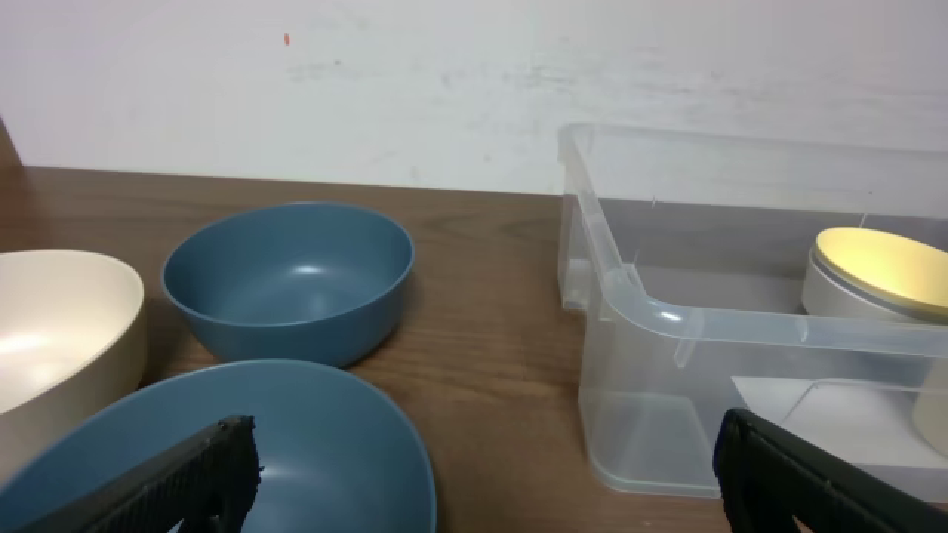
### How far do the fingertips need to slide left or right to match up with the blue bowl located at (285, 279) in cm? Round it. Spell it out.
left sixteen centimetres

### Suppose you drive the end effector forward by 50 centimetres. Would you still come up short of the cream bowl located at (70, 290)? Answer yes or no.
no

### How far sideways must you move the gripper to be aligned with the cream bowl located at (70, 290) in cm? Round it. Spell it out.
left twenty-eight centimetres

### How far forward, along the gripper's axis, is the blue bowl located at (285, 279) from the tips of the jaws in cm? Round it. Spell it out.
twenty-nine centimetres

